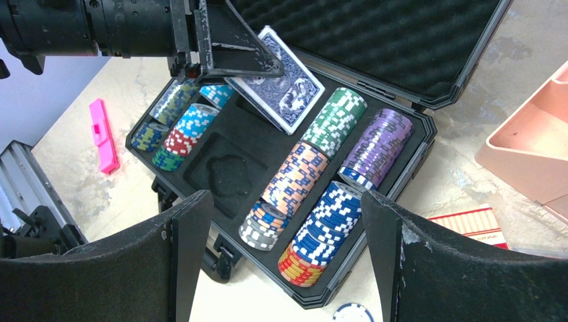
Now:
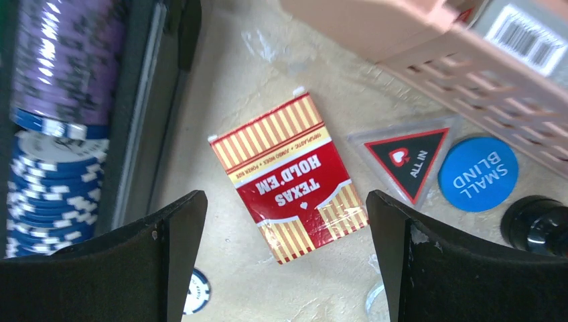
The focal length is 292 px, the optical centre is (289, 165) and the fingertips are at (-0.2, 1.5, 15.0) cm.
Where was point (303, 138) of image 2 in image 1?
[483, 235]
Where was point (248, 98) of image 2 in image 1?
[442, 204]
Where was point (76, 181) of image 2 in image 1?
[354, 209]
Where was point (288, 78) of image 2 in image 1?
[473, 199]
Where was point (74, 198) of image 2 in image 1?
[349, 218]
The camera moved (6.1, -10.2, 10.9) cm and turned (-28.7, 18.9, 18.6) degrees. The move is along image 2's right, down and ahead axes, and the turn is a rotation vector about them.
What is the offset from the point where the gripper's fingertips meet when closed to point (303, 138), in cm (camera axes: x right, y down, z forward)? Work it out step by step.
In image 1: (483, 235)
Lens distortion: small
Without the rotation = (483, 235) rotated by (28.7, -18.9, -18.6) degrees = (359, 42)
Disparity in y = 42 - 138 = -96 px
Pixels from centre = 42 - 165 = -123 px
Depth = (focal length * move down - pixels from centre * move ahead) / disparity = (292 * (-10.2) - (-123) * 10.9) / (-96) = (-2978.4 - (-1340.7)) / (-96) = -1637.7 / (-96) = 17.1 cm
Right of the camera = (x - centre x) * depth / focal length = (303 - 289) * 17.1 / 292 = 0.8 cm
Down from the camera = (y - centre y) * depth / focal length = (138 - 165) * 17.1 / 292 = -1.6 cm
From the fingertips = (right, down, depth) - fingertips = (0.8, -1.6, 17.1) - (-0.2, 1.5, 15.0) = (1.0, -3.1, 2.1) cm
Between the fingers? no
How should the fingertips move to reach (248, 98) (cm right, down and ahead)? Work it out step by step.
In image 1: (442, 204)
Lens distortion: small
Without the rotation = (442, 204) rotated by (28.7, -18.9, -18.6) degrees = (322, 21)
Disparity in y = 21 - 98 = -77 px
Pixels from centre = 21 - 165 = -144 px
Depth = (focal length * move down - pixels from centre * move ahead) / disparity = (292 * (-10.2) - (-144) * 10.9) / (-77) = (-2978.4 - (-1569.6)) / (-77) = -1408.8 / (-77) = 18.3 cm
Right of the camera = (x - centre x) * depth / focal length = (248 - 289) * 18.3 / 292 = -2.6 cm
Down from the camera = (y - centre y) * depth / focal length = (98 - 165) * 18.3 / 292 = -4.2 cm
From the fingertips = (right, down, depth) - fingertips = (-2.6, -4.2, 18.3) - (-0.2, 1.5, 15.0) = (-2.4, -5.7, 3.3) cm
Between the fingers? no
